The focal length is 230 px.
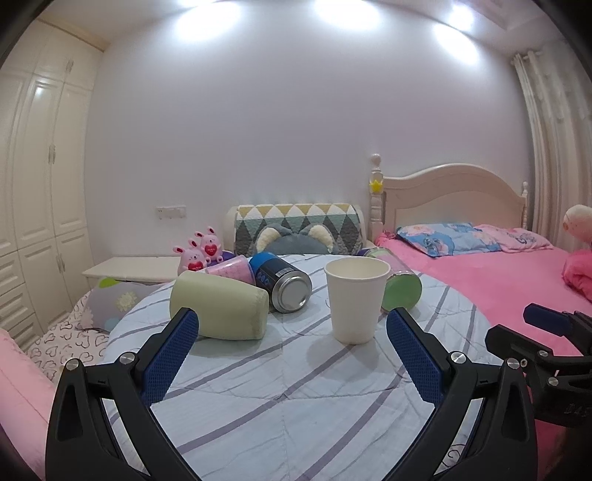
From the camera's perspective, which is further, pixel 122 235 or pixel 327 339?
pixel 122 235

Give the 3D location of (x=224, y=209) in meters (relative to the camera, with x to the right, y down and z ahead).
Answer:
(-0.412, -0.205, 1.353)

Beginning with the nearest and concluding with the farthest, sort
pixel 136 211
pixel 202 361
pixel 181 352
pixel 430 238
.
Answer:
pixel 181 352
pixel 202 361
pixel 430 238
pixel 136 211

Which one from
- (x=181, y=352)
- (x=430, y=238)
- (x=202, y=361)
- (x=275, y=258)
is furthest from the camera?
(x=430, y=238)

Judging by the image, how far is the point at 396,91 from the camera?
1.150m

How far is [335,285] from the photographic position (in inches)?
8.80

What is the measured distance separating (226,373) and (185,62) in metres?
1.802

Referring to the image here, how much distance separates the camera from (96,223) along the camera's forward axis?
1377 millimetres

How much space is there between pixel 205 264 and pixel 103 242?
54.93 inches

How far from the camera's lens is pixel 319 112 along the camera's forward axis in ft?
3.952

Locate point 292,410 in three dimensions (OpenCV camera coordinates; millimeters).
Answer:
(1, 135, 149)

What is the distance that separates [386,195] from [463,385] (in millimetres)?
1379

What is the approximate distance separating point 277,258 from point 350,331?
175 mm

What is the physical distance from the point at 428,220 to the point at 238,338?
1473mm

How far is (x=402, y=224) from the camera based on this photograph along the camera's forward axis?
4.316 ft

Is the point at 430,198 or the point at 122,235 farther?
the point at 122,235

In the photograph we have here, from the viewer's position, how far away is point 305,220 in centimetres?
117.8

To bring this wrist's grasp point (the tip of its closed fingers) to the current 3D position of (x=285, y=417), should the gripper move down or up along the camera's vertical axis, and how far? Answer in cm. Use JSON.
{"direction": "down", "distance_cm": 10.2}

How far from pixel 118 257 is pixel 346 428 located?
6.247 ft

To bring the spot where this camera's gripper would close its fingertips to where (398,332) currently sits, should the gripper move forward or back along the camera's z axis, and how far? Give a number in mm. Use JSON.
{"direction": "back", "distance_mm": 36}

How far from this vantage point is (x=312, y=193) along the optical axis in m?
1.323

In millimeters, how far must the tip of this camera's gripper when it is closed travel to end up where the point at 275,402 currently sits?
103

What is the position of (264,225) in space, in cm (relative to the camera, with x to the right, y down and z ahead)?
(-13.7, -9.2, 116.9)

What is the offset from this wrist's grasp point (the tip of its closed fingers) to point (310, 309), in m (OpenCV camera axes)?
(0.029, 0.061, 0.191)

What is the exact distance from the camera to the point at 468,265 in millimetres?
809

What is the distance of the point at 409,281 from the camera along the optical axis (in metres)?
0.275

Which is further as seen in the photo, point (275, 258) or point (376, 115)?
point (376, 115)
